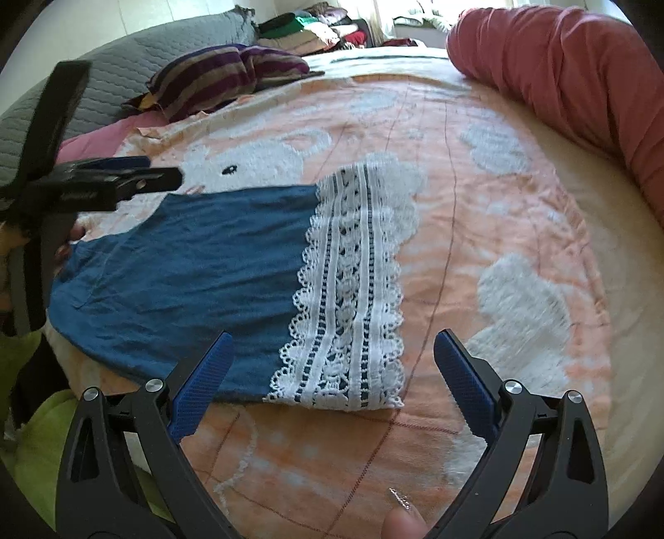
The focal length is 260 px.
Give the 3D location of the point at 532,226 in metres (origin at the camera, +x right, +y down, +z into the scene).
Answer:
(0.176, -0.033, 0.171)

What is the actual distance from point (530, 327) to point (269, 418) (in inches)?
6.52

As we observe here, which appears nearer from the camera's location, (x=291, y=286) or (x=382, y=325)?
(x=382, y=325)

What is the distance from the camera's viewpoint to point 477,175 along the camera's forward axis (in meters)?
0.231

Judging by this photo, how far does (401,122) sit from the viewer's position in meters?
0.347

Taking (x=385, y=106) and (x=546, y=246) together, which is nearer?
(x=546, y=246)

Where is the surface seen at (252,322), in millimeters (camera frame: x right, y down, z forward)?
(-51, 38, 157)

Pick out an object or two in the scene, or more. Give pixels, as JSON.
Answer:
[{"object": "lime-green fabric", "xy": [33, 447]}, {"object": "white lace hem band", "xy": [352, 299]}]

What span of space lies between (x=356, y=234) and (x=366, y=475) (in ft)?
0.502

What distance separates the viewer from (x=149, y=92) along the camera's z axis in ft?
2.013

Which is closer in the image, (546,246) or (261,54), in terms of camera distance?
(546,246)

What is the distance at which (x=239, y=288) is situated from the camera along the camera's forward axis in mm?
178

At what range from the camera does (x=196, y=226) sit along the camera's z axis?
9.80 inches

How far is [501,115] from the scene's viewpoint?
332 millimetres

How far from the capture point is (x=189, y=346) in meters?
0.155

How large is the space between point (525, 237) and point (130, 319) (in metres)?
0.357

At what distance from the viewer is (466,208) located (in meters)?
0.200

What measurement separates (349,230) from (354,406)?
12.2cm
